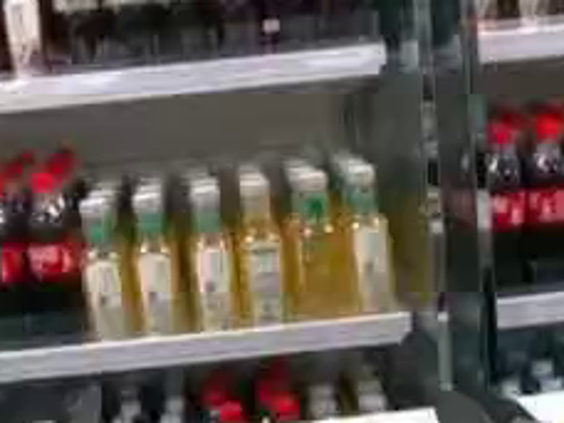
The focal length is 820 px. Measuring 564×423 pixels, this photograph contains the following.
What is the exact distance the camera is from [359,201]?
3.686 ft

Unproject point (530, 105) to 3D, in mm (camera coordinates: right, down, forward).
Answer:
(409, -177, 1386)

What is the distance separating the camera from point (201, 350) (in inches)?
42.43

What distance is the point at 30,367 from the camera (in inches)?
41.62

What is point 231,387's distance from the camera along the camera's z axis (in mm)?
1207

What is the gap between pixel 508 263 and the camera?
45.24 inches

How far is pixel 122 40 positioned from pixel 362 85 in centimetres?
39.3

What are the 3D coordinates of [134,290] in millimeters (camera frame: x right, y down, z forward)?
(-202, 107, 1100)

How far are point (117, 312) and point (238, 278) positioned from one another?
0.559ft

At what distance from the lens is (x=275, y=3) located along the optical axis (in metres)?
1.12

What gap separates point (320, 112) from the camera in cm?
139.6

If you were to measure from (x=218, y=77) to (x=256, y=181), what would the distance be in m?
0.15

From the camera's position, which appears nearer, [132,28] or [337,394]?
[132,28]

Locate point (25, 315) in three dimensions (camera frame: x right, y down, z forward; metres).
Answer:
(-0.350, 0.141, 1.090)

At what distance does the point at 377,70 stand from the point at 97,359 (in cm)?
53.4

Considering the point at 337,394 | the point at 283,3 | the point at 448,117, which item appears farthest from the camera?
the point at 337,394

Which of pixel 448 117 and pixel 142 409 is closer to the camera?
pixel 448 117

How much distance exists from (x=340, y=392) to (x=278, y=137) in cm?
43.5

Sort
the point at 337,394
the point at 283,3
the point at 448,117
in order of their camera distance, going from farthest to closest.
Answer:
the point at 337,394, the point at 283,3, the point at 448,117

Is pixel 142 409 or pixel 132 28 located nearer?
pixel 132 28

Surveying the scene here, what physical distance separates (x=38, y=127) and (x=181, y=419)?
1.789 feet

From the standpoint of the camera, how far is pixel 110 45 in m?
1.10

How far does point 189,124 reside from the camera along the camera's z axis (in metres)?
1.38
